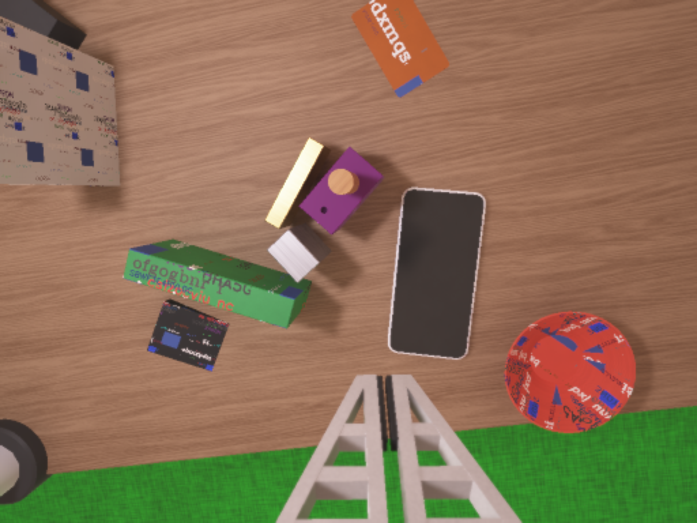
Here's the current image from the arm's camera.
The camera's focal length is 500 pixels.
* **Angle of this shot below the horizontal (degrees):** 80
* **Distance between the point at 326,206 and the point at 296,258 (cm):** 5.0
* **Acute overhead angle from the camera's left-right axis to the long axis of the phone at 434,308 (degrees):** 85
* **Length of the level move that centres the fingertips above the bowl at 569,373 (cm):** 19.0
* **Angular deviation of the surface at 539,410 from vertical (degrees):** 38
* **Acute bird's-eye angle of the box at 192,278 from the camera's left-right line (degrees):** 16
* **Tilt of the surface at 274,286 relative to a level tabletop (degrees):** 89
